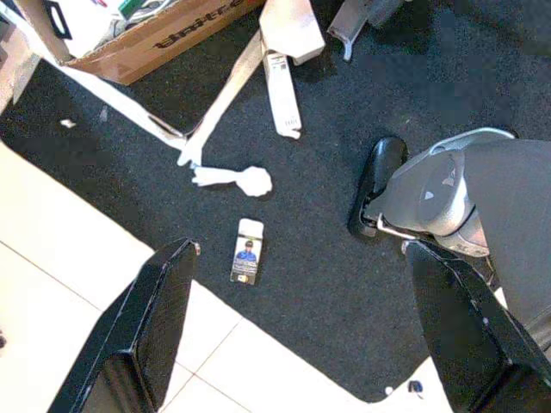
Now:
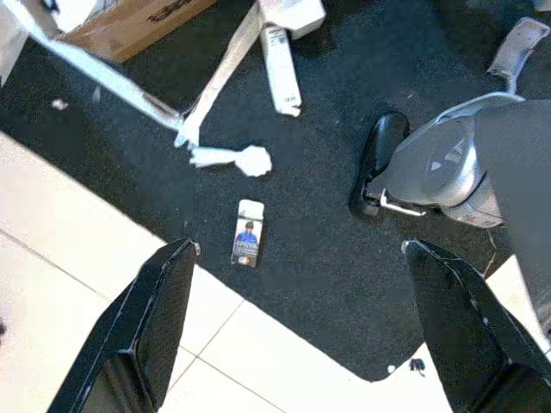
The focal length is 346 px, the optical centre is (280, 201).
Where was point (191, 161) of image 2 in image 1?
[193, 180]
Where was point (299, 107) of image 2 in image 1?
[299, 130]
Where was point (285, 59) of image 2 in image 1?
[286, 84]
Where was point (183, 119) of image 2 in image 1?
[186, 139]
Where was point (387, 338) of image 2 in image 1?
[385, 359]
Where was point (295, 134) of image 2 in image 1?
[295, 156]
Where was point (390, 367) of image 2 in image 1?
[387, 389]
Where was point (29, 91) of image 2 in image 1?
[39, 110]
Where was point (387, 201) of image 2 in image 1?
[384, 225]
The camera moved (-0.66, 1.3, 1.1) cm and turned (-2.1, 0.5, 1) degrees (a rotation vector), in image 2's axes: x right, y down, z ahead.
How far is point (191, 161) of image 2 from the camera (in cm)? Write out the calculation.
In image 1: (193, 180)
Lens distortion: small
Corrected for the turn = (193, 180) rotated by (2.1, -0.5, -1) degrees = (189, 169)
Shift in y = 169 - 161 = 8 px, too small to triangulate
Estimated depth ≈ 61.5 cm
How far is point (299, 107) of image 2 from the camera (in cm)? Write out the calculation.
In image 1: (299, 130)
Lens distortion: small
Corrected for the turn = (299, 130) rotated by (2.1, -0.5, -1) degrees = (295, 116)
Shift in y = 116 - 107 = 9 px, too small to triangulate
Estimated depth ≈ 60.7 cm
